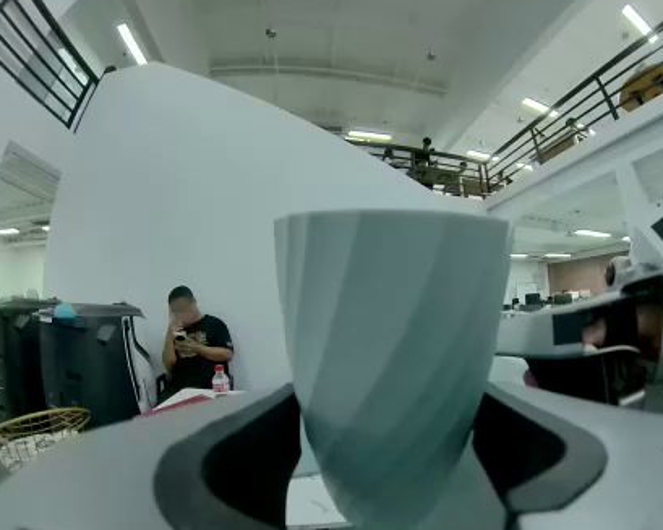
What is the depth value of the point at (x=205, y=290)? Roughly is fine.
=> That's 1.82 m.
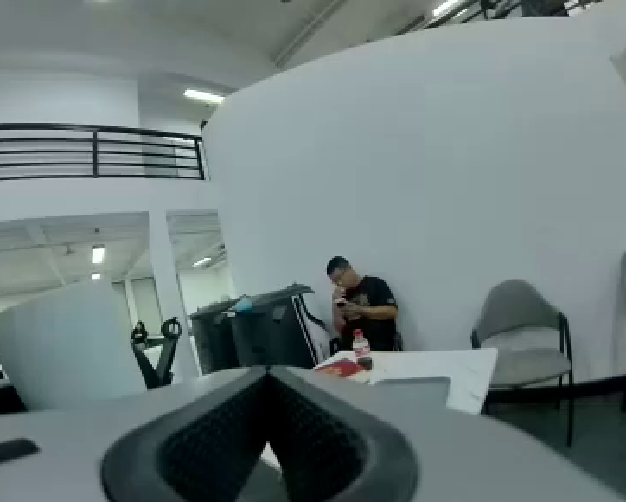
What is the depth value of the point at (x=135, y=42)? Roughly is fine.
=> That's 2.96 m.
